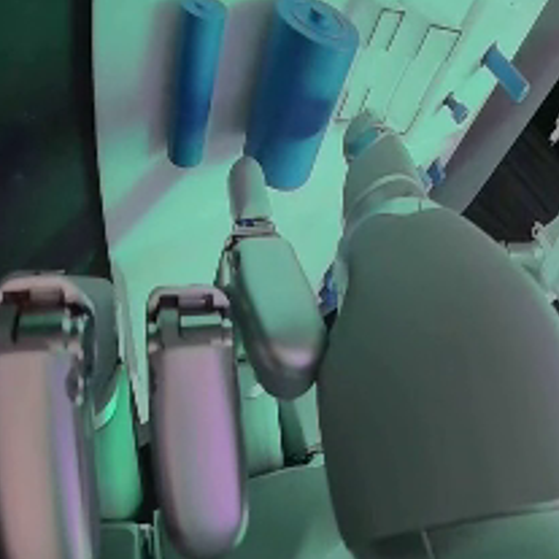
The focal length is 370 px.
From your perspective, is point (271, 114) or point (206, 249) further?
point (206, 249)

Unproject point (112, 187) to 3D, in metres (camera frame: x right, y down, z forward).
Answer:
(-0.065, -0.027, 0.131)

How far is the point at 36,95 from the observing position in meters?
0.092

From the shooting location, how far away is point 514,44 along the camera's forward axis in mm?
264

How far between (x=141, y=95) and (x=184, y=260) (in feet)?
0.308

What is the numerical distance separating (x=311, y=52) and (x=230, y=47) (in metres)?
0.033

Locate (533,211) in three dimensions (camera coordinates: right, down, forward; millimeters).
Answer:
(1281, -265, 1528)

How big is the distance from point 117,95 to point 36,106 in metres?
0.026

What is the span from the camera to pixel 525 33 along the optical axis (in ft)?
0.867

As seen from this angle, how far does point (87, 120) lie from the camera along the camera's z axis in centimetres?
10.8

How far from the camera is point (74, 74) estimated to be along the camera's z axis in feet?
0.311

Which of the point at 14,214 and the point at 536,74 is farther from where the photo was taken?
the point at 536,74

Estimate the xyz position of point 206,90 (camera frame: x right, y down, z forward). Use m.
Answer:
(-0.024, -0.047, 0.107)

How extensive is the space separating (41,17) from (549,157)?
2361mm

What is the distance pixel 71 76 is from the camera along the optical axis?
0.311 ft

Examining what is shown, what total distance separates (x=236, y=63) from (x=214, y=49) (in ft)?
0.095

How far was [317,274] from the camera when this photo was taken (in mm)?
355

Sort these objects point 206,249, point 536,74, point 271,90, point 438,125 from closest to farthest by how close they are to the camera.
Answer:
point 271,90 < point 206,249 < point 438,125 < point 536,74

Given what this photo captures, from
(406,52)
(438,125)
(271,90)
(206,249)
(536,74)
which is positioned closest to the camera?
(271,90)

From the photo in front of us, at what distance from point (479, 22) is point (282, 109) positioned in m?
0.181

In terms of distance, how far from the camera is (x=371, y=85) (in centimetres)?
16.3

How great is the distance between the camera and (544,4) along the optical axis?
0.803 feet

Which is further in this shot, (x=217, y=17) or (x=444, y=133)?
(x=444, y=133)
